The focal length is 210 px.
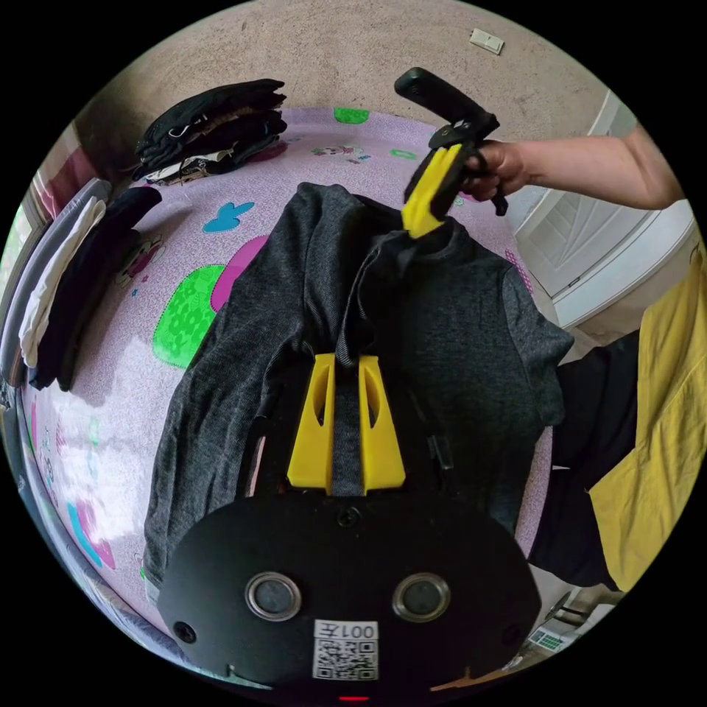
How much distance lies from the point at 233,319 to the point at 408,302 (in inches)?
7.50

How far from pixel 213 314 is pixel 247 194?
0.27m

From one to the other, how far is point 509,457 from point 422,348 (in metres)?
0.16

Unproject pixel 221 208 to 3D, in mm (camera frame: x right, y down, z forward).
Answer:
(-236, -265, 263)

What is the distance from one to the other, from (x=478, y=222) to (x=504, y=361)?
305mm

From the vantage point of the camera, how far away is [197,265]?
0.22 meters

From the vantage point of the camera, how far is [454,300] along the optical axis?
8.76 inches

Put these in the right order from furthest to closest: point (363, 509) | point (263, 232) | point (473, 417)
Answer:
point (263, 232), point (473, 417), point (363, 509)

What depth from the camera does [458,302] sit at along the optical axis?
0.22 m

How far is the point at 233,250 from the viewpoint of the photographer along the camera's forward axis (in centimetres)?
23.1

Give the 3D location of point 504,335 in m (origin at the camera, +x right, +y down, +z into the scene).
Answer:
(0.186, -0.029, 0.217)

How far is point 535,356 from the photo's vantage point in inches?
7.93

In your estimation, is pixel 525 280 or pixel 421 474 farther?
pixel 525 280

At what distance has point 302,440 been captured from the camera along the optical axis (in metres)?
0.07

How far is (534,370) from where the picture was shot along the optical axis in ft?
0.65

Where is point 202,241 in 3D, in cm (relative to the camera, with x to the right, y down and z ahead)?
(-23.1, -17.7, 23.4)

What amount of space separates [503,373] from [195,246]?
1.481ft

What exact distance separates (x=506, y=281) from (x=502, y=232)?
7.72 inches

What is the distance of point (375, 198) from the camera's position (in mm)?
293

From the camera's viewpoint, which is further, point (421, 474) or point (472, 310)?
point (472, 310)

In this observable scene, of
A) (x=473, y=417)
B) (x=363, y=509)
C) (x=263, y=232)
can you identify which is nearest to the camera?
(x=363, y=509)

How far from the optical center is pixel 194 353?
0.599 ft
